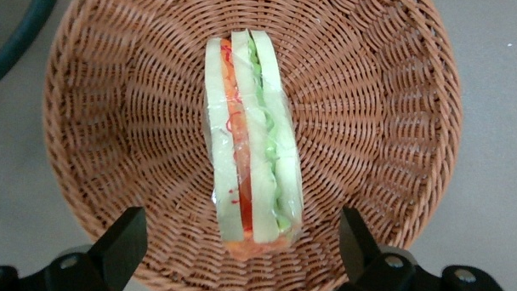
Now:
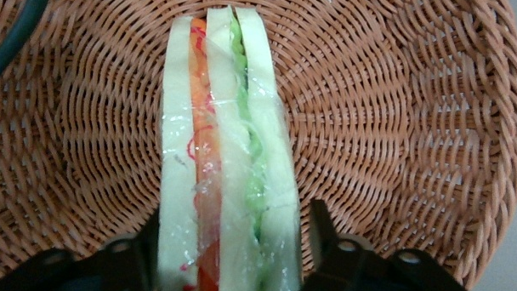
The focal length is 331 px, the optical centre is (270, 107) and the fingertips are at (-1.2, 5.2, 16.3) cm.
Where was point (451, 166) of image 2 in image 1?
[411, 139]
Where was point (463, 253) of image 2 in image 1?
[418, 199]
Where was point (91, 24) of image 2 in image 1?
[146, 44]
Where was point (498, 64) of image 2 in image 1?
[435, 64]
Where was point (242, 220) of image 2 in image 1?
[264, 164]
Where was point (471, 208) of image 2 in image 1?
[425, 168]
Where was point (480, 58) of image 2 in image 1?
[424, 60]
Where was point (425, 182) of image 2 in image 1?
[395, 152]
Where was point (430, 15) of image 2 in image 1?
[391, 30]
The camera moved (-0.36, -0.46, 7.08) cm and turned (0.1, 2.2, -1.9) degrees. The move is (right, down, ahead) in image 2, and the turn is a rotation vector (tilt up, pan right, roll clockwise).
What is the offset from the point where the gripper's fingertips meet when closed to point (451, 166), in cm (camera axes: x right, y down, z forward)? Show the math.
Match in image 1: (411, 139)
Lens distortion: small
With the camera's turn undone = (411, 139) rotated by (-0.1, -2.2, 1.9) degrees = (395, 143)
Parallax in x = 395 - 451 = -56 px
Pixels from centre = 395 - 270 = 125 px
Depth = (focal length · move right - pixels from centre · move ahead) / parallax = (331 · (-0.36) - 125 · 7.08) / (-56) = (-119.16 - 885) / (-56) = -1004.16 / (-56) = 17.9 cm
Right of the camera = (x - centre x) · depth / focal length = (451 - 270) · 17.9 / 331 = 9.8 cm
Down from the camera = (y - centre y) · depth / focal length = (166 - 107) · 17.9 / 331 = 3.2 cm
From the fingertips = (right, down, depth) - fingertips = (9.8, 3.2, 17.9) - (-1.2, 5.2, 16.3) = (11.0, -2.0, 1.6) cm
Between the fingers? no
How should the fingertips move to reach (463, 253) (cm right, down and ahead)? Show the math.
Match in image 1: (418, 199)
Lens distortion: small
With the camera's turn undone = (418, 199) rotated by (-0.1, -2.2, 1.9) degrees = (400, 203)
Parallax in x = 400 - 463 = -63 px
Pixels from centre = 400 - 270 = 130 px
Depth = (focal length · move right - pixels from centre · move ahead) / parallax = (331 · (-0.36) - 130 · 7.08) / (-63) = (-119.16 - 920.4) / (-63) = -1039.56 / (-63) = 16.5 cm
Right of the camera ≈ 9.8 cm
Down from the camera ≈ 7.3 cm
From the fingertips = (right, down, depth) - fingertips = (9.8, 7.3, 16.5) - (-1.2, 5.2, 16.3) = (11.0, 2.1, 0.2) cm
Between the fingers? no
